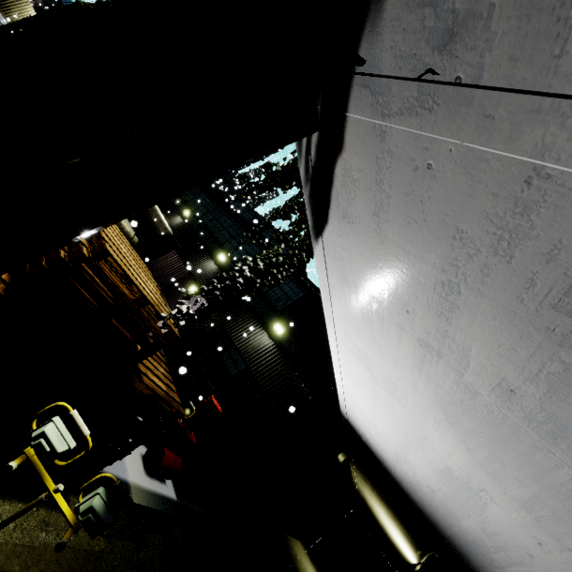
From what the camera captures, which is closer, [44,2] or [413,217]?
[413,217]

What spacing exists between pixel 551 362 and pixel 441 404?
172 cm

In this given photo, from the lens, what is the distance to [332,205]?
322cm

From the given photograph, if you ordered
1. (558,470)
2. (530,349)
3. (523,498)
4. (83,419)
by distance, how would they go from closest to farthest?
1. (530,349)
2. (558,470)
3. (523,498)
4. (83,419)

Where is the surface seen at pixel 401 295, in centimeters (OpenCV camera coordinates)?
(115, 10, 296)

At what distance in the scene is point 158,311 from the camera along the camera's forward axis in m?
4.30

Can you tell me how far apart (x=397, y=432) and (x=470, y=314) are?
3.78m

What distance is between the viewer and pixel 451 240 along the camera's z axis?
2089mm

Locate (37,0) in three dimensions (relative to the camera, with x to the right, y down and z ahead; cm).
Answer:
(-4405, -5058, 5400)

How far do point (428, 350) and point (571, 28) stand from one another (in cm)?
255

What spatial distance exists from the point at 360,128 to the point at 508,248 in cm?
134

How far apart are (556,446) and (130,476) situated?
7964 mm

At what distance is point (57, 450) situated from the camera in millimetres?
2476

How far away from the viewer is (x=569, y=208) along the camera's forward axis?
4.60 feet

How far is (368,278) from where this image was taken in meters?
3.35

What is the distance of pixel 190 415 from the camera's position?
8.99m

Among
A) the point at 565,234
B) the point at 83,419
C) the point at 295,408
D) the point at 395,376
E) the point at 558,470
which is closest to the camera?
the point at 565,234

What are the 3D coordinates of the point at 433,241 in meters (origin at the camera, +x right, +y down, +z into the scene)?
(1.11, -0.33, 2.24)

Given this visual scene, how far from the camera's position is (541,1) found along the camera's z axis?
3.77ft

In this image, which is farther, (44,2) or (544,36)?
(44,2)

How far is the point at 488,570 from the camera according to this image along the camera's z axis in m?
4.82

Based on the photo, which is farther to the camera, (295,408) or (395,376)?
(295,408)

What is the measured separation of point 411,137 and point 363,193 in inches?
29.2
